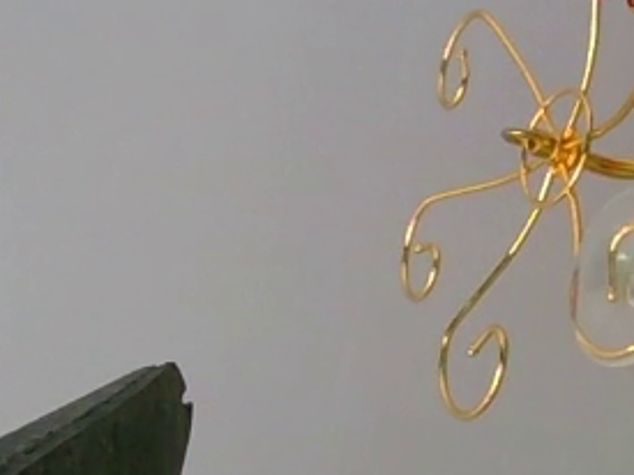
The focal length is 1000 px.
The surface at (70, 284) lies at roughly 0.658 m from the camera.
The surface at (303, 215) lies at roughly 0.712 m from the camera.
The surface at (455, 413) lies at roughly 0.721 m from the camera.
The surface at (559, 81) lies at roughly 0.794 m from the camera.
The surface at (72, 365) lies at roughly 0.651 m from the camera.
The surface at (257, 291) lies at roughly 0.694 m from the camera.
